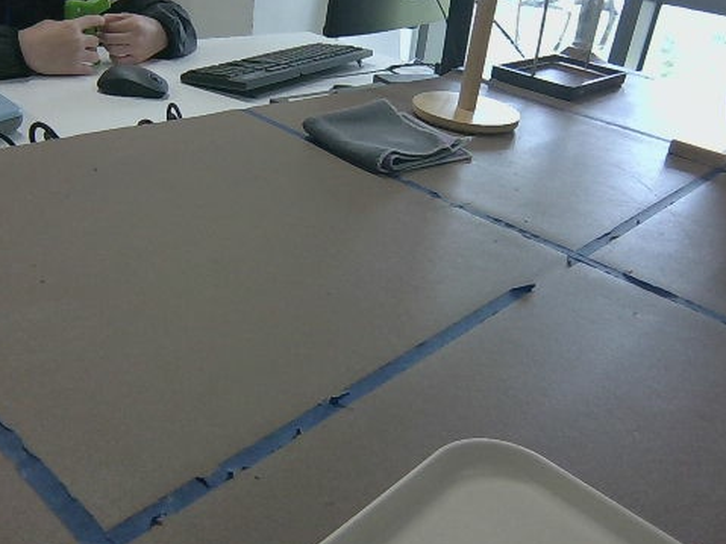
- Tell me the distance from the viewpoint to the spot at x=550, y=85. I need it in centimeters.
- Its depth is about 97.2 cm.
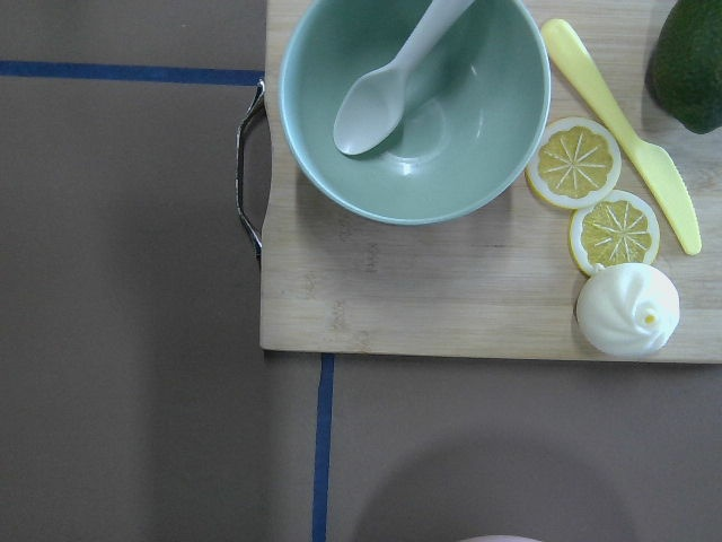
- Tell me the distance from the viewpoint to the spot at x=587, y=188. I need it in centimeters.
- Its depth is about 33.4 cm.
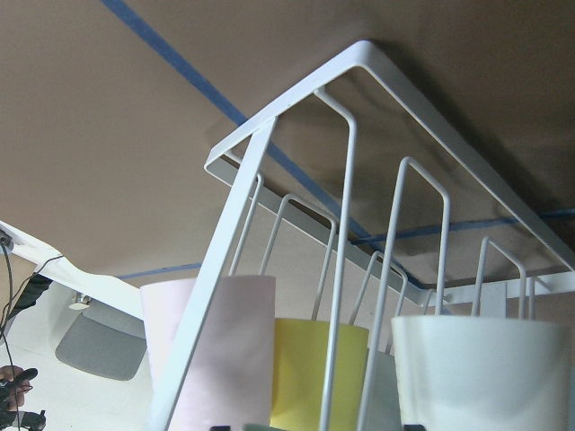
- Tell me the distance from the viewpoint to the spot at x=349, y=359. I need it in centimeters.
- Its depth is about 24.6 cm.
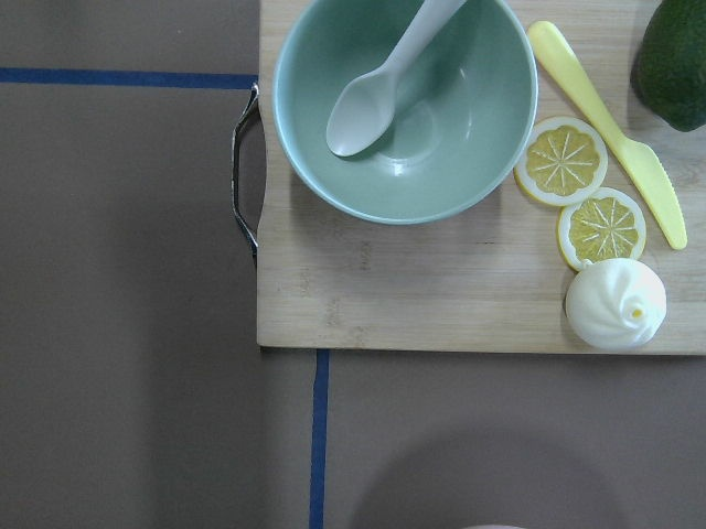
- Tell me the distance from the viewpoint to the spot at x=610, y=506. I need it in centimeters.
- Its depth is about 35.3 cm.
